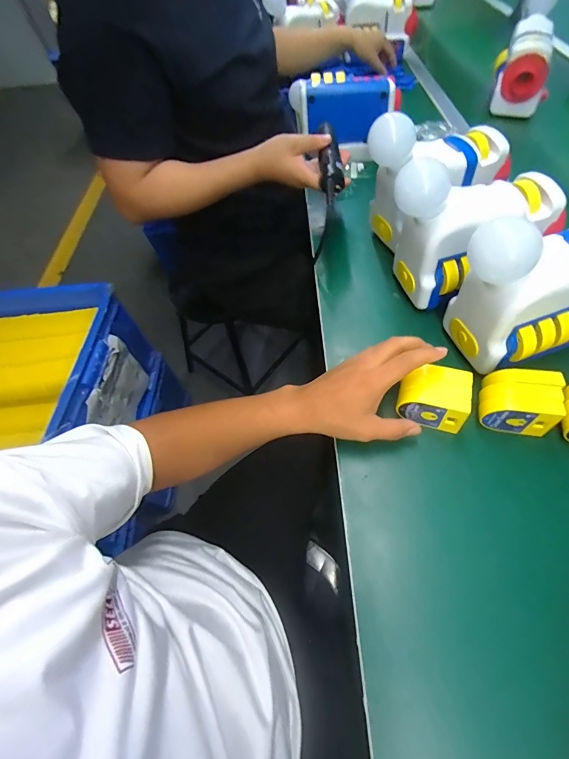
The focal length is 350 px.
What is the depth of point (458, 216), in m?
0.398
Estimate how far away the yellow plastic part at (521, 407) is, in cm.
38.9
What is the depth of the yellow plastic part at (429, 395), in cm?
39.1
